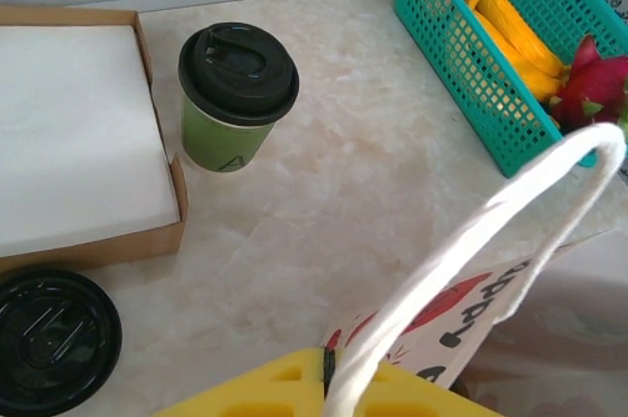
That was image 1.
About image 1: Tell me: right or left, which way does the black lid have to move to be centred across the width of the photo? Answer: right
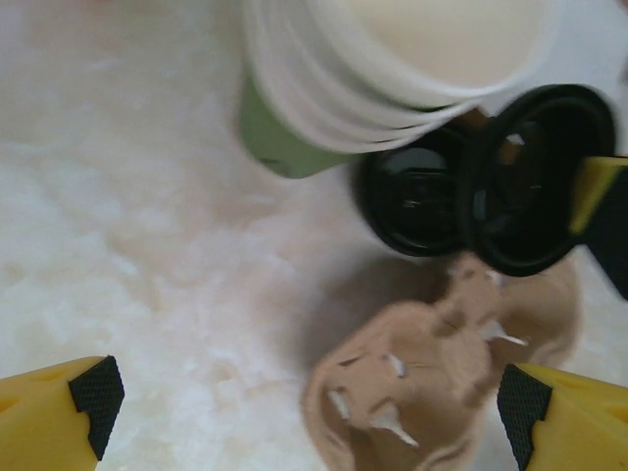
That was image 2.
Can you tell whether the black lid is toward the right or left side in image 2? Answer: right
